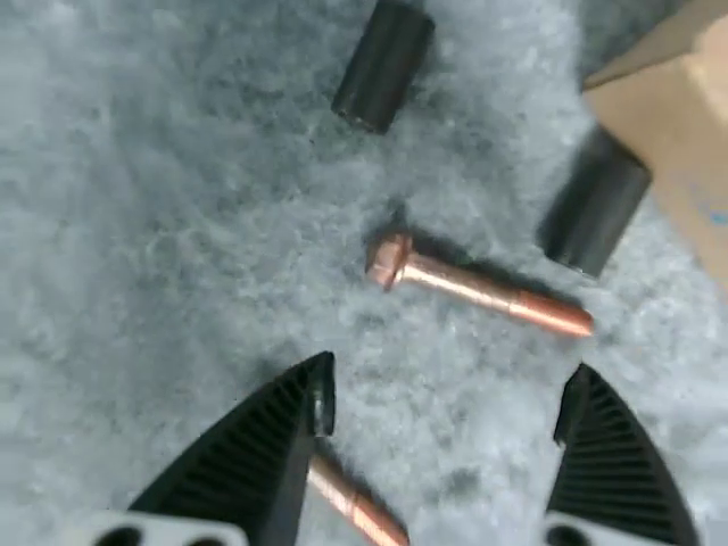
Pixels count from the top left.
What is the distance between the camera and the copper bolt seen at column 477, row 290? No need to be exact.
6 inches
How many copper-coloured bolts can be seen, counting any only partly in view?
Two
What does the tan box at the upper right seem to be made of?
It seems to be made of cardboard.
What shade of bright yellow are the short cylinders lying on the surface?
They're black, not yellow.
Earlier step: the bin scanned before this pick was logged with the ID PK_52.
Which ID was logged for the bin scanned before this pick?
PK_52
